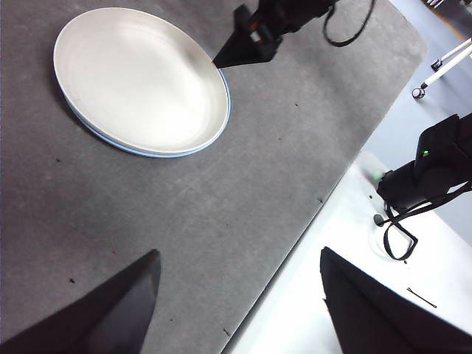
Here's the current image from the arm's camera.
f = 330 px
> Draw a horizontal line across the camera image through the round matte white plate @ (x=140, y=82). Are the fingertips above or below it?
Below
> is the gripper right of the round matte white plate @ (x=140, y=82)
Yes
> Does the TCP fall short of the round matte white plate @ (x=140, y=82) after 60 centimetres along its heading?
No
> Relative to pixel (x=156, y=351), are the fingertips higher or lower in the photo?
Higher
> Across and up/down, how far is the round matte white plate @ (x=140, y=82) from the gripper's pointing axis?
Left: 12.7 centimetres and up: 3.5 centimetres
